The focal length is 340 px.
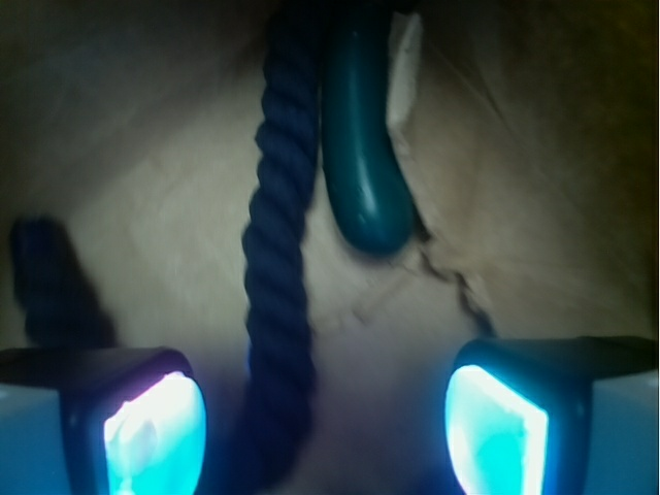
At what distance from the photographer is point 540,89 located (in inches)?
4.04

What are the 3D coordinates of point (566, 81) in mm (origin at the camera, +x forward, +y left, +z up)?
(98, -79, 53)

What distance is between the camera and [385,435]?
97mm

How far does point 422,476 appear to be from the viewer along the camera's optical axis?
0.10m

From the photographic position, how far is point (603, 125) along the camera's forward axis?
0.321 feet

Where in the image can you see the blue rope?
(279, 268)

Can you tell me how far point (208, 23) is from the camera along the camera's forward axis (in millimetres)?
95

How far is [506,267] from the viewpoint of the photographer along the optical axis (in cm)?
10.5

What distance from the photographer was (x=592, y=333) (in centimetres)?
10.2

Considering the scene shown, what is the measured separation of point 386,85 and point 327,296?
6.1 centimetres

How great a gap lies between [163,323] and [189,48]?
0.264 feet

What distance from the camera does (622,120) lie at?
0.307 feet

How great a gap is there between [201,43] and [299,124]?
0.04 m

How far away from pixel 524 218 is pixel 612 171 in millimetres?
33

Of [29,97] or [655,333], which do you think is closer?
[29,97]

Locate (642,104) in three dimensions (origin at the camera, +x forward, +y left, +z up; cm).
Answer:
(8.7, -9.7, 4.3)
